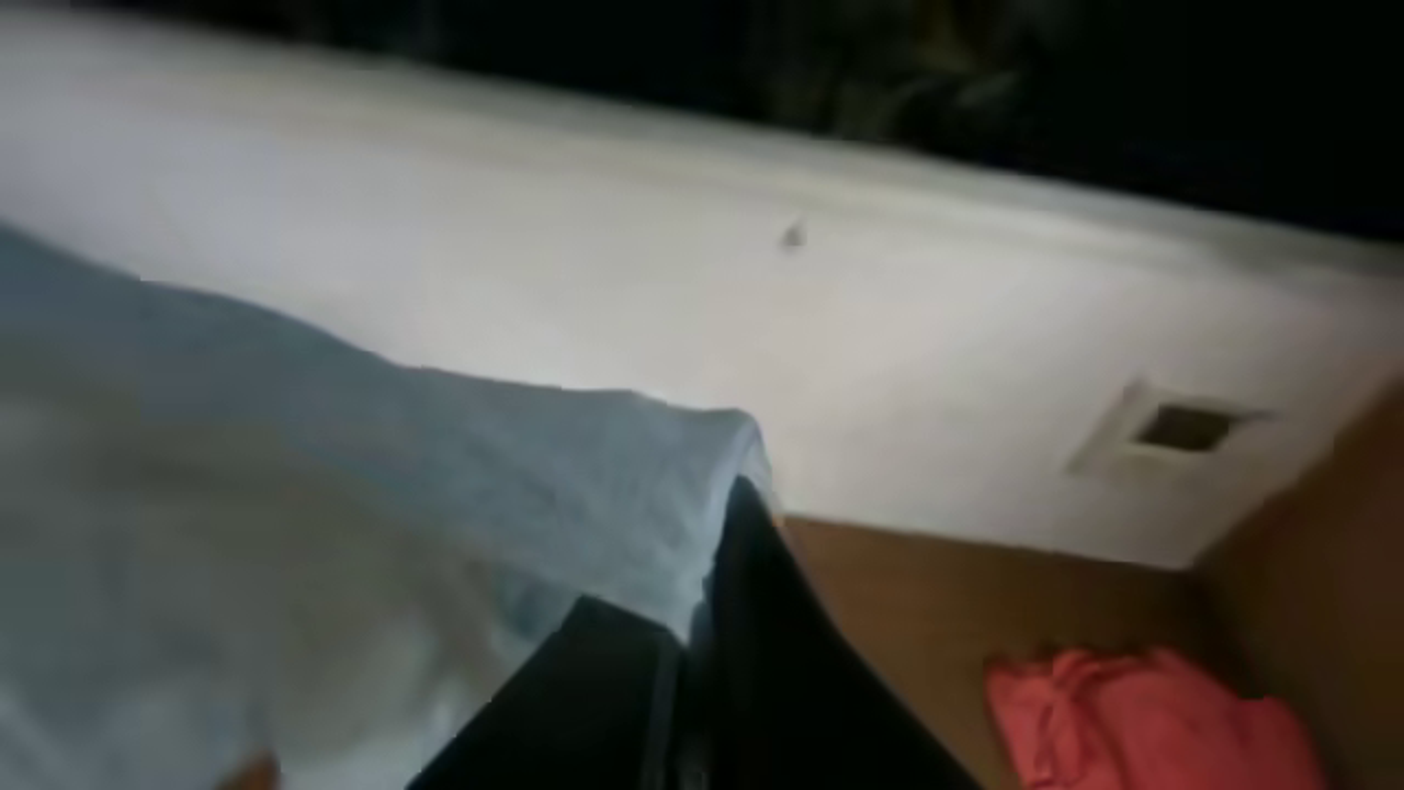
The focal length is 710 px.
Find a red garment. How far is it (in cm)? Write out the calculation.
Pixel: (1119, 714)
Edge pixels: (994, 718), (1295, 718)
Size in pixels = 1295 − 994 = 301 px
Actual size ≈ 27.6 cm
Distance = focal length × actual size ÷ size in pixels = 710 × 27.6 ÷ 301 = 65.1 cm
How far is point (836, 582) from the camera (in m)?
0.731
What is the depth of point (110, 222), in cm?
58.9
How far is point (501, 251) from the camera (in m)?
0.593
